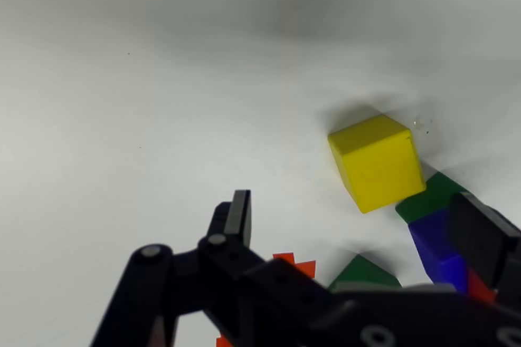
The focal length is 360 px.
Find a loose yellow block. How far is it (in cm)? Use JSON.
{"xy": [384, 170], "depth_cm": 25.0}
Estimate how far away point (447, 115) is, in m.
0.293
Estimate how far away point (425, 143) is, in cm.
29.9
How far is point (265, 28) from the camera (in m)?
0.263
